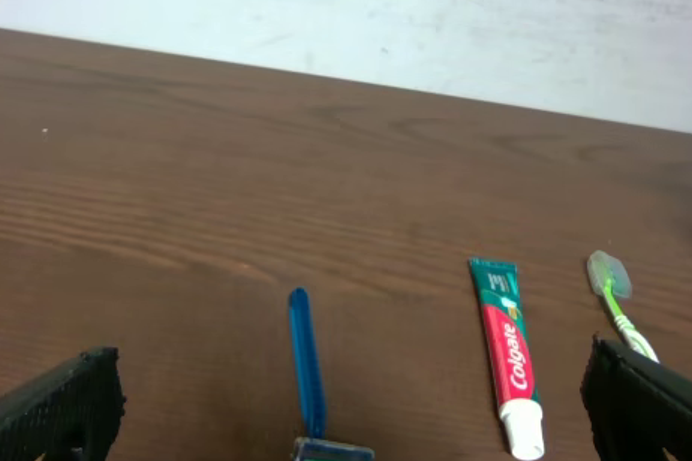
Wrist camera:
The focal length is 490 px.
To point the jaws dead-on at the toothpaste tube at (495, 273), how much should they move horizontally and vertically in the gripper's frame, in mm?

The in-plane displacement from the gripper axis to the toothpaste tube at (495, 273) amounts to 106 mm right and 125 mm down.

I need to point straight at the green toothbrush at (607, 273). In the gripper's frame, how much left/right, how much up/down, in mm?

The gripper should go 193 mm right and 133 mm down.

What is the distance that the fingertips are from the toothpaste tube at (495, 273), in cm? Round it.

27 cm, roughly.

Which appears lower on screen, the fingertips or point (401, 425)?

Point (401, 425) is lower in the camera image.

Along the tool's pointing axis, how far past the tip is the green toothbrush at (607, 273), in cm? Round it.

Around 22 cm to go.

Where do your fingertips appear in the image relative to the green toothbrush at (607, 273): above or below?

The fingertips appear below the green toothbrush at (607, 273) in the image.

